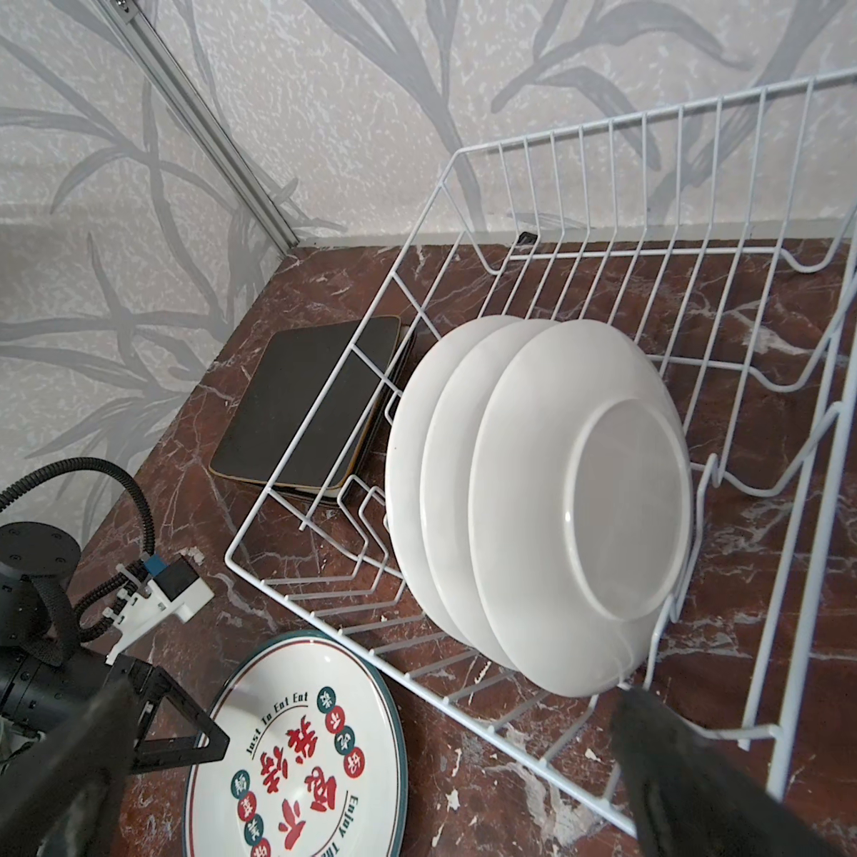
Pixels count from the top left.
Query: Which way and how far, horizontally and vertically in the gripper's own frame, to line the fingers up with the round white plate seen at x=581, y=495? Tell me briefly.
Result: Move the gripper 106 millimeters right and 43 millimeters down.
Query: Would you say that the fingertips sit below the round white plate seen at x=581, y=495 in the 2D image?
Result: Yes.
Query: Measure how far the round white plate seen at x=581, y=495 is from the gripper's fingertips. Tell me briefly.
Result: Looks like 175 millimeters.
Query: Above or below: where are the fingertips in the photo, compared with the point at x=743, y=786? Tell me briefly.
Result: The fingertips appear above the point at x=743, y=786 in the photo.
